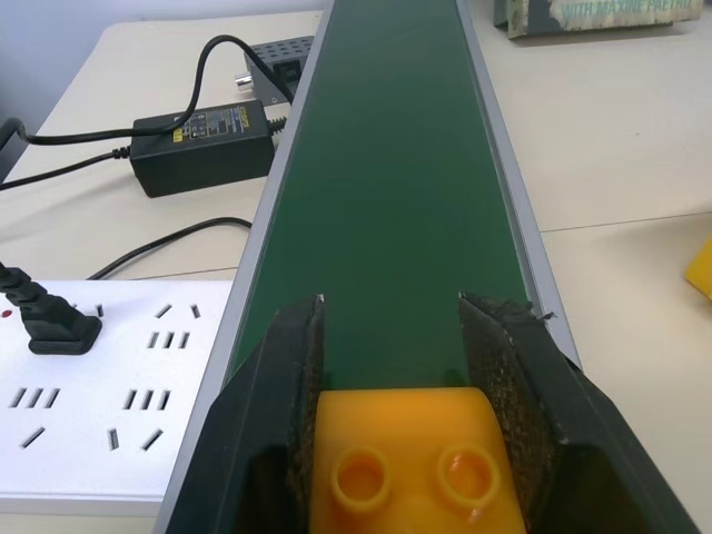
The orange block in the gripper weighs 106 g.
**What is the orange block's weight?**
106 g

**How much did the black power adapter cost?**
The photo can't tell me what the adapter cost.

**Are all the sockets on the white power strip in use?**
No, most of the sockets are empty.

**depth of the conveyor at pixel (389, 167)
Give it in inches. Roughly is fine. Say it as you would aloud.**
seven inches

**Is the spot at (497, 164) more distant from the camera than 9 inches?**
no

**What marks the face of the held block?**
It has two raised round rings on it.

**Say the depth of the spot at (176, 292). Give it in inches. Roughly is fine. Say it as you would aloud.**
eight inches

